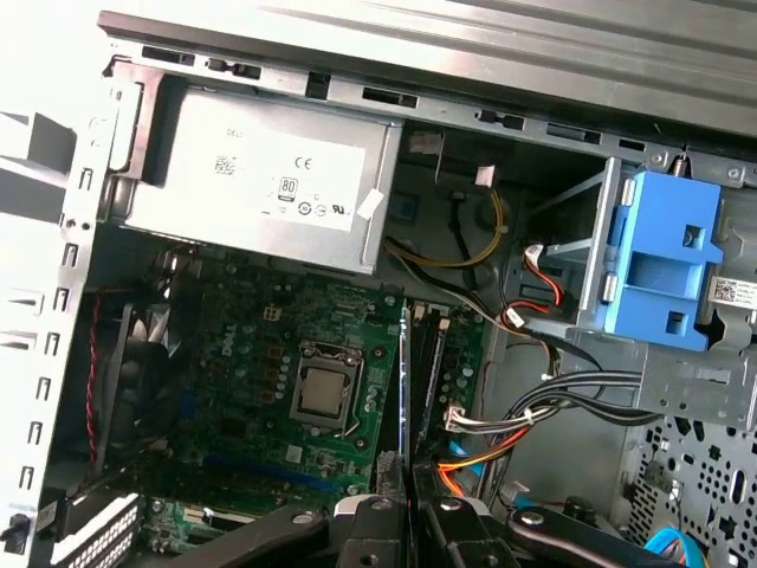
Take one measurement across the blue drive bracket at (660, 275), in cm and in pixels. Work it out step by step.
Actual span: about 8.0 cm
Endpoints: (649, 341), (678, 178)
Span in the image = sqrt((678 - 649)^2 + (341 - 178)^2) = 166 px
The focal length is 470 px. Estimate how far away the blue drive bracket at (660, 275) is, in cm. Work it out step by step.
Distance = focal length * actual span / span in the image = 470 * 8.0 / 166 = 22.7 cm
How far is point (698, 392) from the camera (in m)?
0.231
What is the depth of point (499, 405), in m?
0.393
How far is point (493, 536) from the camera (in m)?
0.094
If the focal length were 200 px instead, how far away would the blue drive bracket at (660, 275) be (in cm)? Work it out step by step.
Distance = focal length * actual span / span in the image = 200 * 8.0 / 166 = 9.6 cm
